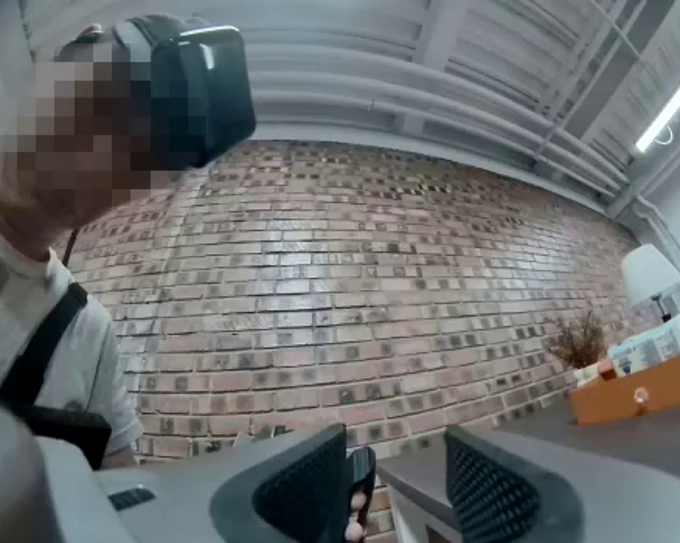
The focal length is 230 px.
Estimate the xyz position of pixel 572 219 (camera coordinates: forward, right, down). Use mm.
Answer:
(1363, 1849, -529)

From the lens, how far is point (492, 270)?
87.0 centimetres

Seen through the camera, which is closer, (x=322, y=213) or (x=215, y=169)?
(x=322, y=213)

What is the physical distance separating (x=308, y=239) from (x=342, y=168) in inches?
21.43

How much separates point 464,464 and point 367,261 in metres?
0.775

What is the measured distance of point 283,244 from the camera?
2.806 ft

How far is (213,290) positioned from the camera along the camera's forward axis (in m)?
0.728

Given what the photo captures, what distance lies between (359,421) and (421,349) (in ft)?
0.913

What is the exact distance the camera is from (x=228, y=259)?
80.3cm

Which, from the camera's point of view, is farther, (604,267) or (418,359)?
(604,267)

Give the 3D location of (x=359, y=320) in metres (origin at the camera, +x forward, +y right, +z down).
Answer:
(0.691, 0.056, 0.146)

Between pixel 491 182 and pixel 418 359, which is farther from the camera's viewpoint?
pixel 491 182

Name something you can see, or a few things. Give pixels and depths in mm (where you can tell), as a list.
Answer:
- dried plant (576, 337)
- brick wall (407, 276): 805 mm

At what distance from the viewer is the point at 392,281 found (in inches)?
30.97

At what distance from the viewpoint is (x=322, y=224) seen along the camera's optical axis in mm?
930

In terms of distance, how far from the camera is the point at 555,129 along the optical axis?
4.133ft

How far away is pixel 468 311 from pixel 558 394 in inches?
19.33

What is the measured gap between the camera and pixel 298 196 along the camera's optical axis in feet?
3.377
